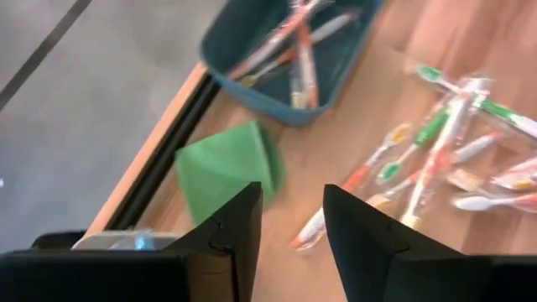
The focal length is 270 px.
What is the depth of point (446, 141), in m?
0.292
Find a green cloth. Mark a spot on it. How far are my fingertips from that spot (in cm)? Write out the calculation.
Where the fingertips would meet: at (295, 200), depth ≈ 11.0 cm
Green cloth: at (224, 168), depth ≈ 29.4 cm
Ahead = object depth − fingertip depth = 29.4 − 11.0 = 18.4 cm
Right of the fingertips ≈ -5.9 cm
Down from the fingertips ≈ -0.3 cm
Distance = √(ahead² + right² + down²) = √(18.4² + (-5.9)² + (-0.3)²) = 19.3 cm
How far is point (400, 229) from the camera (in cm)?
6.8
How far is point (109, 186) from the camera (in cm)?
116.9
